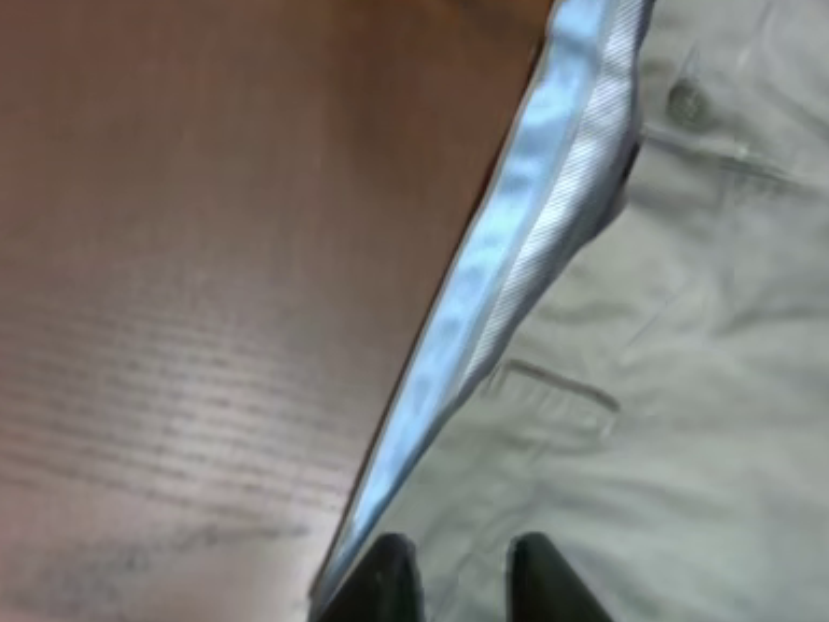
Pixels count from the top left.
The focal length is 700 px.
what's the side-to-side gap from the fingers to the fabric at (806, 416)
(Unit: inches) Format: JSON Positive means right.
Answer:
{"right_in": 5.4}
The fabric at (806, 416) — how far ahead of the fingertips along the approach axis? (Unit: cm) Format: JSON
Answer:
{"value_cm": 16.2}
